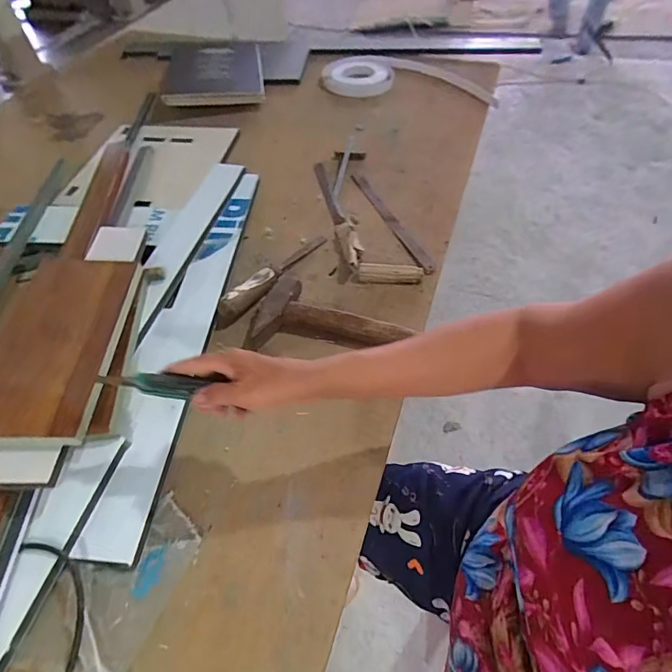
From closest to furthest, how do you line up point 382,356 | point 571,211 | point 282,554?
1. point 382,356
2. point 282,554
3. point 571,211

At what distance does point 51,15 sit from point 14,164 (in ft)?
2.648

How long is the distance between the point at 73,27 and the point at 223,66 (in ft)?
2.209

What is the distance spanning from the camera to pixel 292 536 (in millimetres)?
480

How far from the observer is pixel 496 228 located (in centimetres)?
151.7

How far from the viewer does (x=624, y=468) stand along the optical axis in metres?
0.248

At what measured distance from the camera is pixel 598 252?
1435mm

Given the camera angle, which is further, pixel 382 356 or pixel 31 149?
pixel 31 149

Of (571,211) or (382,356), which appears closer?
(382,356)

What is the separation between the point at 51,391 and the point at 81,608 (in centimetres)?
21.8

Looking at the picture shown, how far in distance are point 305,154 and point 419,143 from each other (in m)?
0.248

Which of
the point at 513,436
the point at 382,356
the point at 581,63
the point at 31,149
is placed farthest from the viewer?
the point at 581,63

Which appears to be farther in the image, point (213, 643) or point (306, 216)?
point (306, 216)

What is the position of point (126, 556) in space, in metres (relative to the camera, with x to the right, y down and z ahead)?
(-0.215, 0.227, 0.463)

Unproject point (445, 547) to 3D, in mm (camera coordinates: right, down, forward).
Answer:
(122, 234, 500)

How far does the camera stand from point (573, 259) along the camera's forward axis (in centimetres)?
144.4

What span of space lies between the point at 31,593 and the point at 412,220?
72.4 cm

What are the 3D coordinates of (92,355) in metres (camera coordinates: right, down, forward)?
(-0.281, 0.023, 0.522)

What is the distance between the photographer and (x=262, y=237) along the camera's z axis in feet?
2.559

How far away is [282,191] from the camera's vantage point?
2.716ft

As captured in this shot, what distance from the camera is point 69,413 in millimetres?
479

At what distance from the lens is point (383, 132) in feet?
3.129

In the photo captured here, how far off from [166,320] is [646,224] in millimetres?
1514
